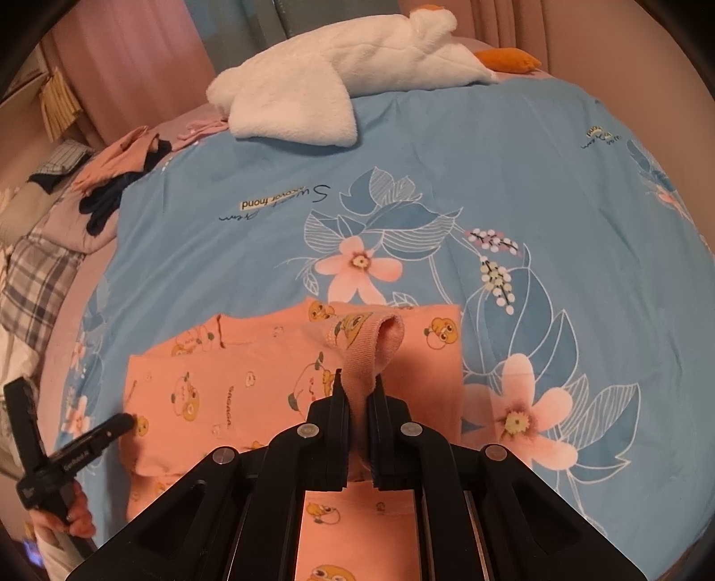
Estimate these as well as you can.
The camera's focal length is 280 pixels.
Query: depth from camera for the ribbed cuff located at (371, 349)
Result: 4.4 inches.
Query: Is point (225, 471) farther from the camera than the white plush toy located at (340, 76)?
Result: No.
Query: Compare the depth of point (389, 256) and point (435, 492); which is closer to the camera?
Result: Point (435, 492).
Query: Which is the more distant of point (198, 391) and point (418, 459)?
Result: Point (198, 391).
